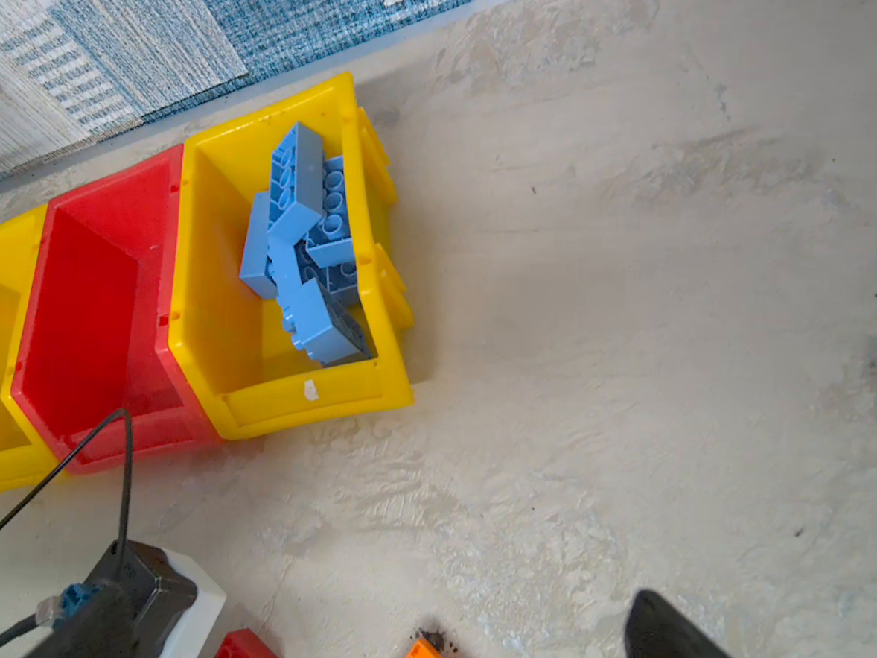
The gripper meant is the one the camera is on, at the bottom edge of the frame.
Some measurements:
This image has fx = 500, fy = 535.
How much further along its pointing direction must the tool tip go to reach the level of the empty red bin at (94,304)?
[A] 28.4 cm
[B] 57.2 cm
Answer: A
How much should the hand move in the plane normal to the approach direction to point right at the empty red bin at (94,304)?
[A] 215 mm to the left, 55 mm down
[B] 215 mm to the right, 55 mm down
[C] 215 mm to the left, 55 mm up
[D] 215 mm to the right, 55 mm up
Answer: A
